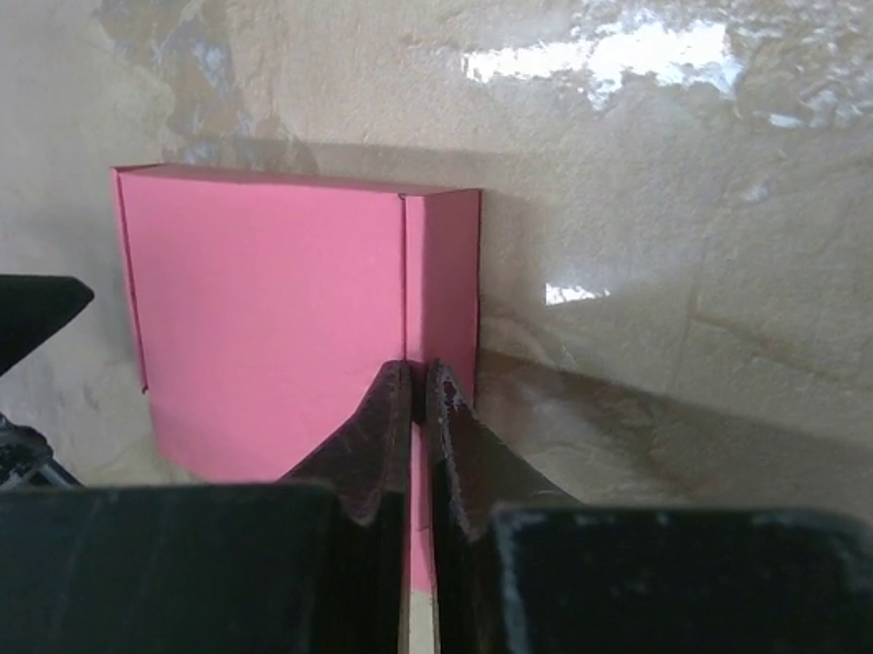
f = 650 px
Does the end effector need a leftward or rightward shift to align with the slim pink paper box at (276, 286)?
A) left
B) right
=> A) left
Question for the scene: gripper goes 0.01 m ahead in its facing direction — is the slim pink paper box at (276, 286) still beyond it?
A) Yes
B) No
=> A) Yes
